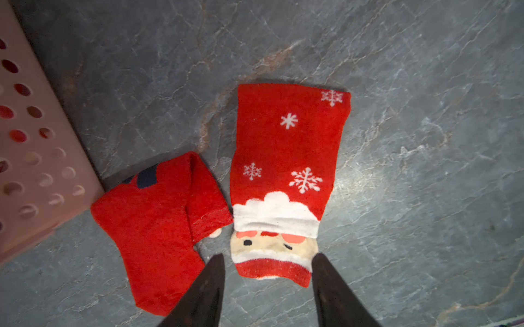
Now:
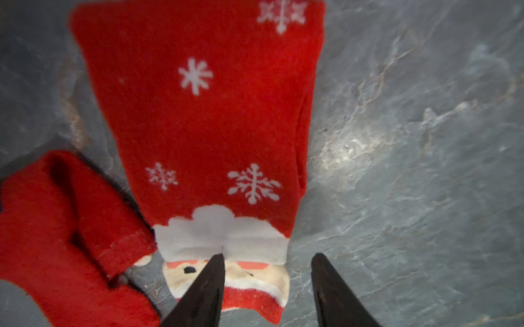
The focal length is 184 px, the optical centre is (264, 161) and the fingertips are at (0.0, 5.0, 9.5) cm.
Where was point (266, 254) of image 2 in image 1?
[304, 230]
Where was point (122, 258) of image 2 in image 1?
[206, 227]
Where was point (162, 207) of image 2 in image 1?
[245, 192]
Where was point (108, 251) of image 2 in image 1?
[199, 221]
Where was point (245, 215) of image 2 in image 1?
[296, 201]
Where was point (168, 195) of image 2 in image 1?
[252, 184]
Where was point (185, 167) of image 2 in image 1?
[268, 167]
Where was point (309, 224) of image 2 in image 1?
[332, 214]
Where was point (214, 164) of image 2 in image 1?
[285, 166]
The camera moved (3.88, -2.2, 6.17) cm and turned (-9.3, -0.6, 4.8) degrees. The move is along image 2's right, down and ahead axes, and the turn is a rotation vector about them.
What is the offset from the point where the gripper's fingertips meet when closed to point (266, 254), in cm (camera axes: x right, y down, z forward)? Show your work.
In image 1: (304, 230)
Lens distortion: small
With the camera's turn undone = (304, 230) rotated by (9.3, 0.6, -4.8) degrees = (308, 194)
Shift in y = 194 - 254 = -60 px
Pixels from centre = 194 - 161 = 33 px
Depth = (focal length * move down - pixels from centre * move ahead) / shift = (184 * (-2.2) - 33 * 6.17) / (-60) = (-404.8 - 203.61) / (-60) = -608.41 / (-60) = 10.1 cm
Right of the camera: about 0.1 cm
Down from the camera: about 4.8 cm
From the fingertips = (right, down, depth) - fingertips = (0.1, 4.8, 10.1) - (0.0, 5.0, 9.5) = (0.1, -0.2, 0.6) cm
Between the fingers? maybe
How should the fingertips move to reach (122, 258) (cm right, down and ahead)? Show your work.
In image 1: (206, 227)
Lens distortion: small
With the camera's turn undone = (206, 227) rotated by (9.3, 0.6, -4.8) degrees = (215, 199)
Shift in x = 215 - 122 = 93 px
Pixels from centre = 215 - 264 = -49 px
Depth = (focal length * move right - pixels from centre * move ahead) / shift = (184 * 3.88 - (-49) * 6.17) / 93 = (713.92 - (-302.33)) / 93 = 1016.25 / 93 = 10.9 cm
Right of the camera: about -8.4 cm
Down from the camera: about 5.5 cm
From the fingertips = (right, down, depth) - fingertips = (-8.4, 5.5, 10.9) - (0.0, 5.0, 9.5) = (-8.4, 0.5, 1.4) cm
Between the fingers? no
